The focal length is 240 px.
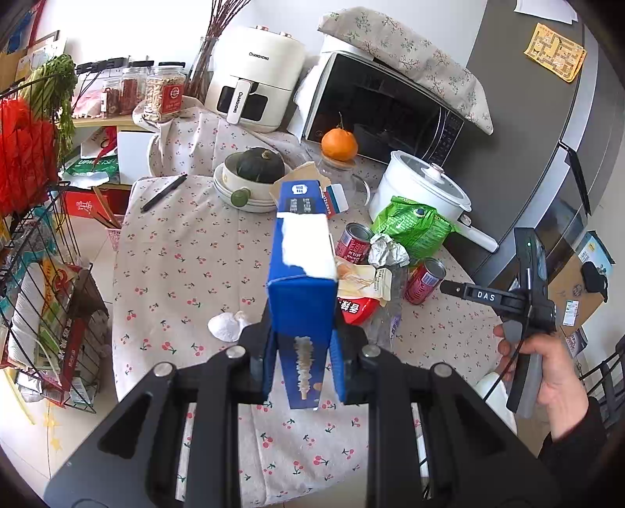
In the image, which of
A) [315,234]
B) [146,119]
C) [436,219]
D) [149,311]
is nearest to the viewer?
[315,234]

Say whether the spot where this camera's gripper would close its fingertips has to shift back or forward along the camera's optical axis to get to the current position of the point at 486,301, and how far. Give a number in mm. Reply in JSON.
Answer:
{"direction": "forward", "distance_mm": 68}

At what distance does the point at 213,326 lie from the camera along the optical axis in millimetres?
252

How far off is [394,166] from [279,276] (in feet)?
1.658

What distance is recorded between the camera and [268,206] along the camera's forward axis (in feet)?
1.514

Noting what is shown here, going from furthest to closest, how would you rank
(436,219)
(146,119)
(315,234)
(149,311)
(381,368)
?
(146,119)
(436,219)
(149,311)
(315,234)
(381,368)

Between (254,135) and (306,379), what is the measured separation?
23.11 inches

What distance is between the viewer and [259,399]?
65 mm

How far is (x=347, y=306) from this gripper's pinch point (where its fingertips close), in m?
0.198

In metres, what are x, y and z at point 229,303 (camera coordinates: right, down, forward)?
(-0.099, 0.078, 0.312)

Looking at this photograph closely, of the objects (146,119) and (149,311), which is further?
(146,119)

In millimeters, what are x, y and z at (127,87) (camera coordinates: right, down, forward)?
(-494, -448, 431)

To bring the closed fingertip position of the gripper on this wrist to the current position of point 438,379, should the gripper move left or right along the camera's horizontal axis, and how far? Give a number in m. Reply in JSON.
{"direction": "right", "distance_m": 0.043}

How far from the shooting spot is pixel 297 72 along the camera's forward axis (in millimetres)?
538

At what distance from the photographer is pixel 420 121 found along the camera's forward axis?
0.553 metres

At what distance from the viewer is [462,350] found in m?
0.359

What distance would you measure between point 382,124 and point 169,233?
56.8 cm

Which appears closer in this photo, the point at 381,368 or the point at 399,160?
the point at 381,368

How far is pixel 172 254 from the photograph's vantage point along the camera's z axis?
0.330 meters

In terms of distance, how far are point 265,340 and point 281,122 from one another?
714 mm

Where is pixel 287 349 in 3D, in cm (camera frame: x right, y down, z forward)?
(-0.6, 4.6, 9.9)

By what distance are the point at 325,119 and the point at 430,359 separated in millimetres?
559

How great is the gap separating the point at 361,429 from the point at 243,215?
16.49 inches

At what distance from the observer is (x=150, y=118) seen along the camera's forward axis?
1.527ft

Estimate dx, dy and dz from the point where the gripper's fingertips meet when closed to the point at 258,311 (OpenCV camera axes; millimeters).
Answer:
(-60, 55, 187)

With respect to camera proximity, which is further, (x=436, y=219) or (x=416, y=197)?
(x=416, y=197)

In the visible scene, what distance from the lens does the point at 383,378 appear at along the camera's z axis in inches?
2.44
